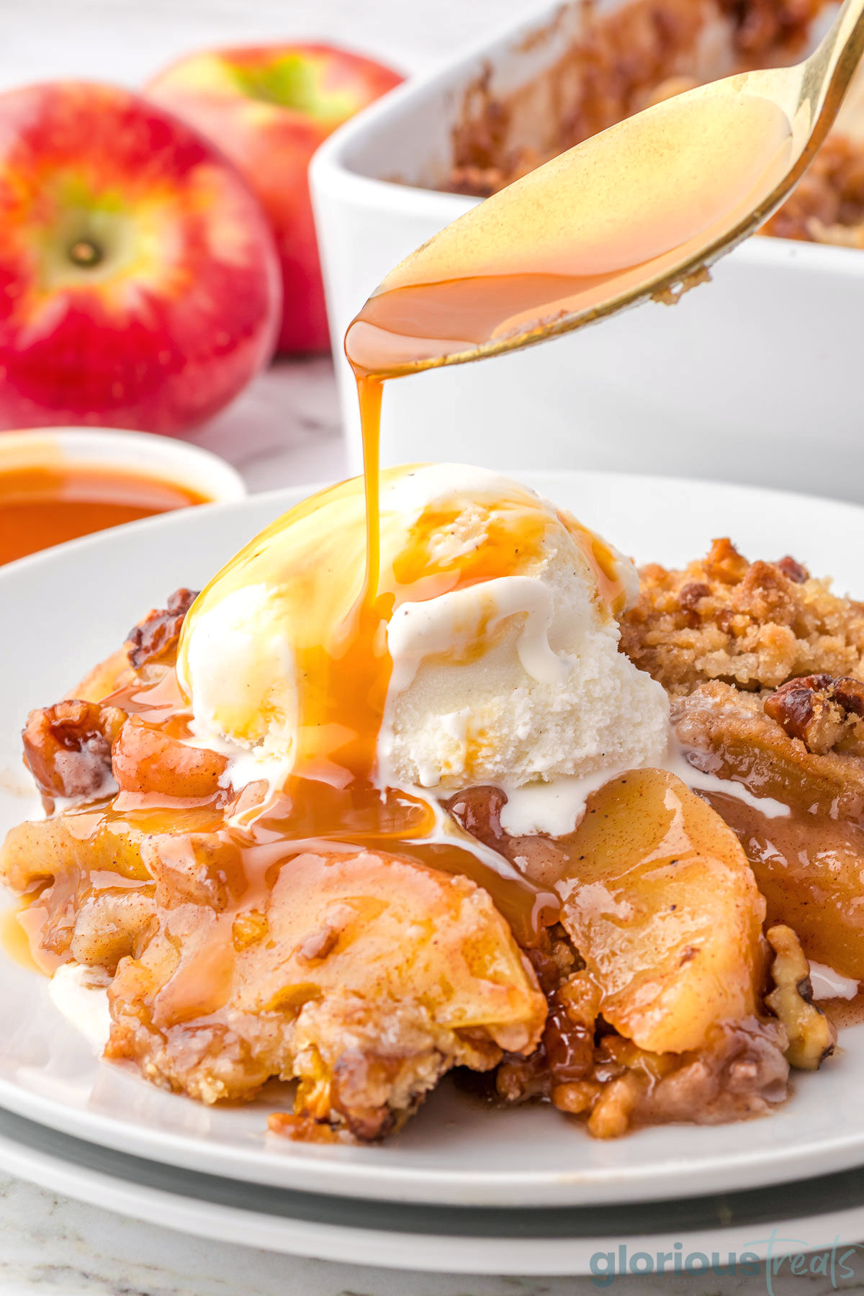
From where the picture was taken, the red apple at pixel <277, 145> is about 50cm away.
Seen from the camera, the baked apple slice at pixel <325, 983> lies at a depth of 24cm.
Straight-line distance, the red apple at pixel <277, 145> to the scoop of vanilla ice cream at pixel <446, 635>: 27cm.
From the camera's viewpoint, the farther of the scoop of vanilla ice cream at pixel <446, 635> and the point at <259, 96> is the point at <259, 96>.
